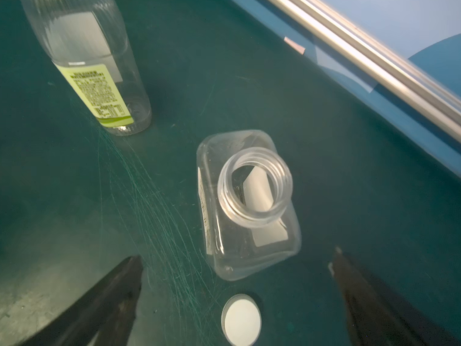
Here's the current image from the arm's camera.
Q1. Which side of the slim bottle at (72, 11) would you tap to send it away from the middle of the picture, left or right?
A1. Right

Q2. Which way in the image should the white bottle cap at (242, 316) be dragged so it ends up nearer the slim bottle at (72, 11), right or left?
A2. Left

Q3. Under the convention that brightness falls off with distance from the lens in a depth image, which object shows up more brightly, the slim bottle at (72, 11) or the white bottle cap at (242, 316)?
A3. The slim bottle

